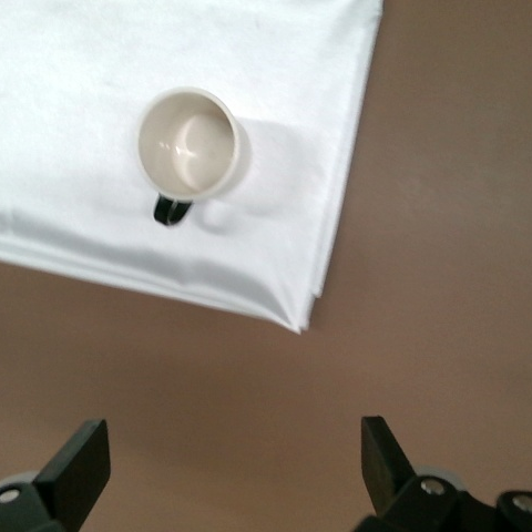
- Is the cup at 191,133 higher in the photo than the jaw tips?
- Yes
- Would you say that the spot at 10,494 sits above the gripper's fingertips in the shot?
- No
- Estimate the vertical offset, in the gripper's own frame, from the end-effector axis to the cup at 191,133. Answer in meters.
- 0.166 m up
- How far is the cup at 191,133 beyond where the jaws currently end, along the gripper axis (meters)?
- 0.305 m
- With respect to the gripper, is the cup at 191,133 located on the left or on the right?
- Left
